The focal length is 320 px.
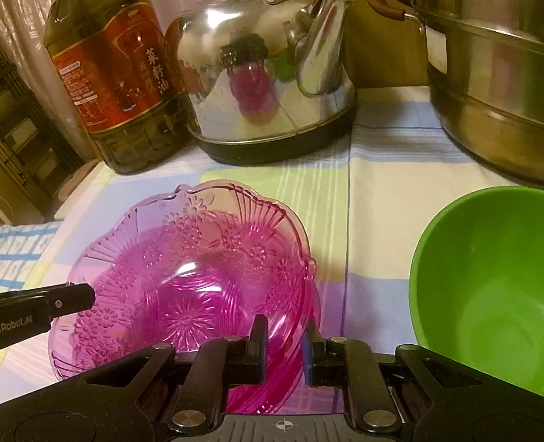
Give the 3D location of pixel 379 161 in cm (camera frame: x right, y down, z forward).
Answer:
(11.5, -6.5, 33.2)

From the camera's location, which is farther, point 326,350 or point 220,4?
point 220,4

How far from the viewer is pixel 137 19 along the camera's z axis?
32.9 centimetres

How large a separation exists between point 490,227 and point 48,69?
215.2 cm

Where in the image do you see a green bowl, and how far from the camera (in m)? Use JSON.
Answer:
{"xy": [524, 303], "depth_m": 0.166}

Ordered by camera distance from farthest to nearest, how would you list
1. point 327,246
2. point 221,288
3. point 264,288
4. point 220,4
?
point 220,4
point 327,246
point 221,288
point 264,288

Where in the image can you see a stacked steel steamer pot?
(537,68)

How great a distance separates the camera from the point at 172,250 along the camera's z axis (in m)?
0.22

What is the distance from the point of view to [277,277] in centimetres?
18.1

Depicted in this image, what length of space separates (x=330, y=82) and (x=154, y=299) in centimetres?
26.3

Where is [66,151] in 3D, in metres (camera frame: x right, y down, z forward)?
(-1.421, -0.508, 1.882)

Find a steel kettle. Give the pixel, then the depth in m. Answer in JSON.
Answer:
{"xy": [267, 77], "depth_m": 0.313}

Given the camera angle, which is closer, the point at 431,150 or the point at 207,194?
the point at 207,194

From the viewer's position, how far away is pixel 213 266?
0.708 ft

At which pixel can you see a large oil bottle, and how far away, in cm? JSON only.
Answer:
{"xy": [111, 68], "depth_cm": 33.7}

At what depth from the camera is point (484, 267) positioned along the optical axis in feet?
0.58

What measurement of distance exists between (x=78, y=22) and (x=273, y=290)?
0.39 meters

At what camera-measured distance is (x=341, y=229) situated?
0.28 meters

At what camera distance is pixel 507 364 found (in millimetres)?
147

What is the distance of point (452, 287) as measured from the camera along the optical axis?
0.17 m

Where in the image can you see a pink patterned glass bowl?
(180, 285)

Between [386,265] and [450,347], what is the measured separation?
0.293 ft
